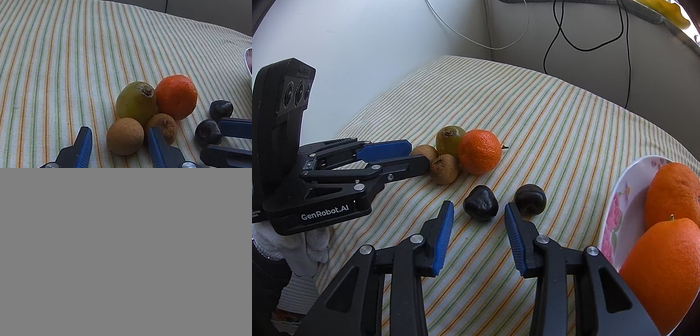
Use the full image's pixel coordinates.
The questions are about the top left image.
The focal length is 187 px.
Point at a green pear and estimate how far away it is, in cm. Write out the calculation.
Position in the image: (135, 103)
Opposite edges: (118, 95), (157, 110)
Apparent size = sqrt((157 - 118)**2 + (110 - 95)**2) = 42 px
Physical size ~ 3.2 cm
Distance from the camera = focal length * physical size / apparent size = 187 * 3.2 / 42 = 14.2 cm
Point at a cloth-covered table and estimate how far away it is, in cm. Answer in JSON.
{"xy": [18, 64], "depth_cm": 15.2}
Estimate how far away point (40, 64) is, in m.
0.16
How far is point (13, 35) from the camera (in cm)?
17.4
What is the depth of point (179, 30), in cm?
26.5
